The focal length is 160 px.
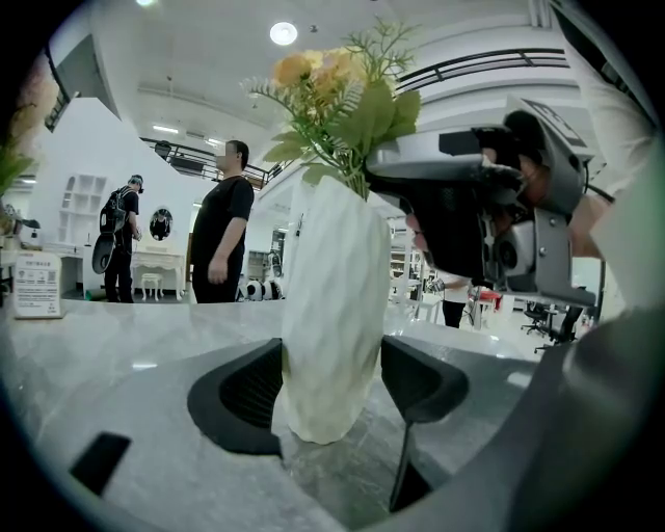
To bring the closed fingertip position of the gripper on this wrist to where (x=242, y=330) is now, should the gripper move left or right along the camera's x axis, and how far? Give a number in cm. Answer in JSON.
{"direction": "left", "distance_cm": 18.3}

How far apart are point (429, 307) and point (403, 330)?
1.760 metres

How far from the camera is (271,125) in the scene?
4692mm

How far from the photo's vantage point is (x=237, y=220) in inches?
32.93

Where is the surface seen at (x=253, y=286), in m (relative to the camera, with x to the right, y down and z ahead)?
(-1.388, 0.440, 2.572)

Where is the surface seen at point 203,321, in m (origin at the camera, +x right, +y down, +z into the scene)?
(-0.270, 0.127, 0.263)

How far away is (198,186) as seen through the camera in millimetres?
3292

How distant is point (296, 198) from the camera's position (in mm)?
2800

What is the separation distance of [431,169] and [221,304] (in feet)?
1.667

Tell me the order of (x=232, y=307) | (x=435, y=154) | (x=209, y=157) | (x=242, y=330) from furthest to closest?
(x=209, y=157)
(x=232, y=307)
(x=242, y=330)
(x=435, y=154)

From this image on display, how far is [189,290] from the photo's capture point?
254.8 centimetres

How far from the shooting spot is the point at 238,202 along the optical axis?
2.789ft

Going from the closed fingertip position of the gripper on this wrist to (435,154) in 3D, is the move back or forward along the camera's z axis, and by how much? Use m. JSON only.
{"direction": "back", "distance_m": 0.039}

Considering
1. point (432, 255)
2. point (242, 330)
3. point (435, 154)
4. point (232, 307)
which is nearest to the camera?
point (435, 154)

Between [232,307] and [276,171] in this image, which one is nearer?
[232,307]

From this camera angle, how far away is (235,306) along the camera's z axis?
0.394 meters

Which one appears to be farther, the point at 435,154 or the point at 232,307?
the point at 232,307

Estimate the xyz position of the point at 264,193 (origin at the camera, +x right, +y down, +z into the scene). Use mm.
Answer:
(-1952, -1954, 4131)

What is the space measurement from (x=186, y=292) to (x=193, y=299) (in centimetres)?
50.4

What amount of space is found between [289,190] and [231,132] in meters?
5.059

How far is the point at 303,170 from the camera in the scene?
2.688 meters

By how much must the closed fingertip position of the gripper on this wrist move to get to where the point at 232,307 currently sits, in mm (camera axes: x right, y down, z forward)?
(-284, 74, 273)

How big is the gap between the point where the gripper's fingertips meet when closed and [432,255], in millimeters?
92

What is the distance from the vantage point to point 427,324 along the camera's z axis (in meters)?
0.386

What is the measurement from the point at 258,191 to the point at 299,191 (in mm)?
2543

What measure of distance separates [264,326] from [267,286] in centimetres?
252.2
